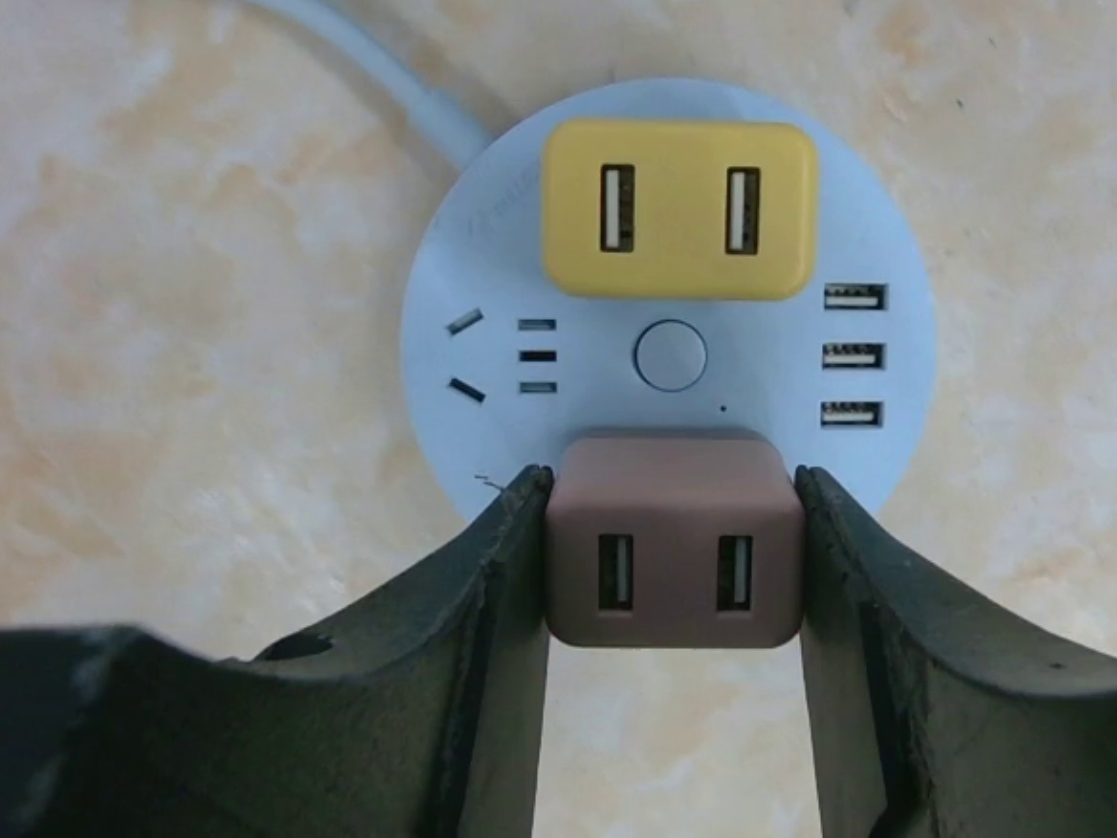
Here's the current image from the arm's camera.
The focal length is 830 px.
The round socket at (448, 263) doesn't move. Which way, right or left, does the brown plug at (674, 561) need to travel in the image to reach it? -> left
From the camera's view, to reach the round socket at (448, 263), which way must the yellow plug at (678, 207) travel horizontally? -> left
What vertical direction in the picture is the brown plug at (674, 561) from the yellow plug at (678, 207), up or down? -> down
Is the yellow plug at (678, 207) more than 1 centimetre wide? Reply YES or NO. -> YES
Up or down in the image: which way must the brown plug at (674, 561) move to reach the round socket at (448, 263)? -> up
